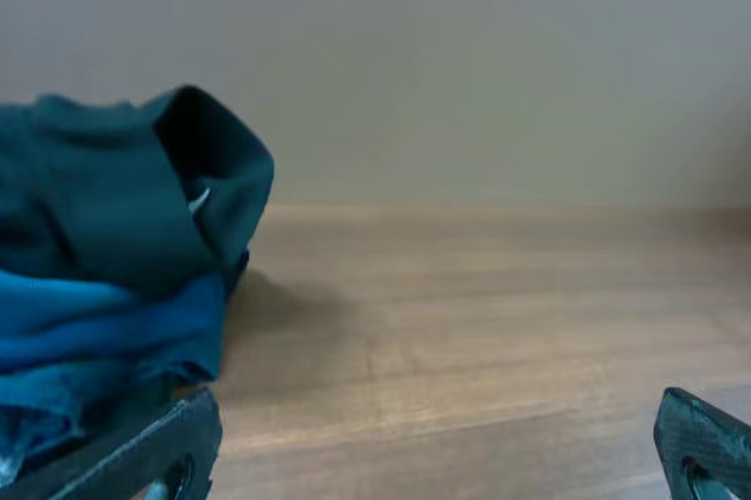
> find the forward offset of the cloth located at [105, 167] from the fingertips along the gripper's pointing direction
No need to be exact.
Looks like 18cm.
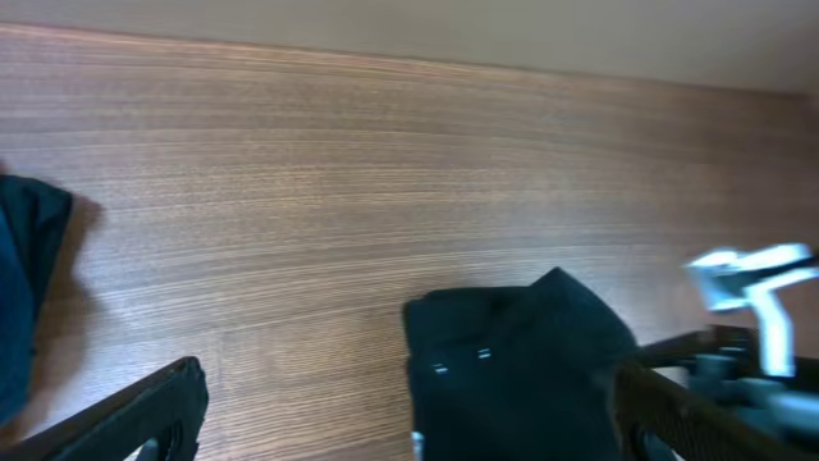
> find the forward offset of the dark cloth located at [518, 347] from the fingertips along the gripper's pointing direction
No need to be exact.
Looks like 24cm.
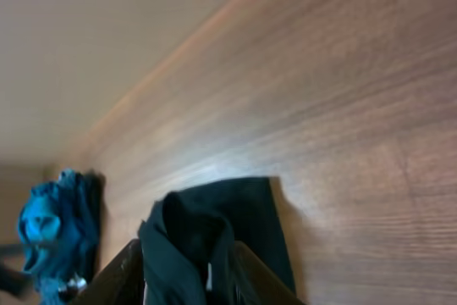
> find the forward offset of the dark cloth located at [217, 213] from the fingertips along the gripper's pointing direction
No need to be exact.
Looks like 22cm.
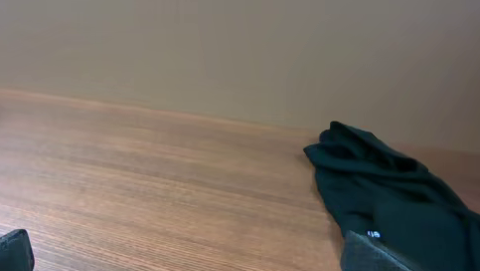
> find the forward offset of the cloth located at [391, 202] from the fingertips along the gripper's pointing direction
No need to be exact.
Looks like 22cm.
